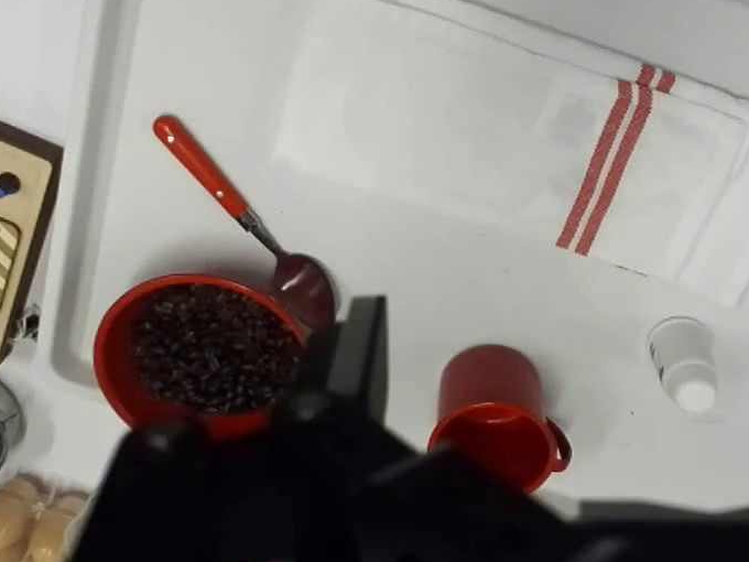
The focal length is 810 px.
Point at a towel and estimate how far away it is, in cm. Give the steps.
Position in the image: (477, 117)
Edge pixels: (516, 233), (576, 39)
Size in the image = √((576 − 516)² + (233 − 39)²) = 203 px
Actual size ≈ 14.4 cm
Depth = focal length × actual size ÷ size in the image = 810 × 14.4 ÷ 203 = 57.5 cm
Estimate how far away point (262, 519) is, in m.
0.112
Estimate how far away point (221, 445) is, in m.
0.110
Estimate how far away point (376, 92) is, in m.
0.549
